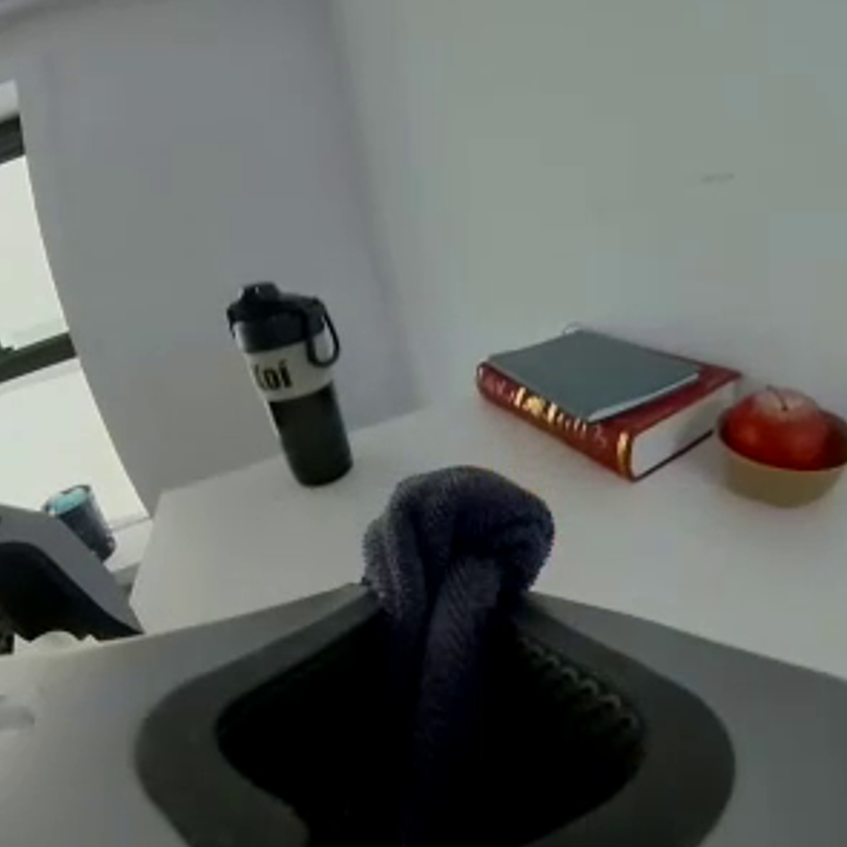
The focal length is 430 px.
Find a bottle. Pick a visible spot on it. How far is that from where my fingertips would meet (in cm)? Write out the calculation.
Where the fingertips would meet: at (422, 590), depth ≈ 10.7 cm
Bottle: at (297, 391), depth ≈ 40.6 cm
Forward = object depth - fingertip depth = 40.6 - 10.7 = 29.9 cm
Right of the fingertips ≈ -14.0 cm
Down from the fingertips ≈ -4.8 cm
Straight-line distance = √(forward² + right² + down²) = √(29.9² + (-14.0)² + (-4.8)²) = 33.4 cm
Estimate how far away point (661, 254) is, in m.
0.445
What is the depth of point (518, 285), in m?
0.735
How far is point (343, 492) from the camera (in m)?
0.432
